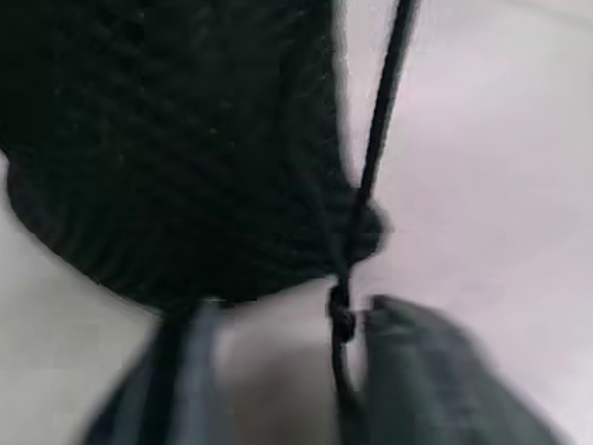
<question>Which has the larger depth value, the point at (431, 406) or the point at (356, 236)?
[a] the point at (356, 236)
[b] the point at (431, 406)</question>
<answer>a</answer>
<question>From this vantage point, how far off is the point at (230, 74)?
[a] 4.6in
[b] 3.2in
[c] 2.2in</question>
<answer>b</answer>
<question>I want to know how far the point at (304, 379) is from the camera.
[a] 8.1in
[b] 3.8in
[c] 17.2in
[d] 36.4in</question>
<answer>b</answer>
<question>How far does the point at (283, 311) lie from the point of view of this shot?
[a] 8.7in
[b] 4.3in
[c] 35.2in
[d] 17.5in</question>
<answer>b</answer>
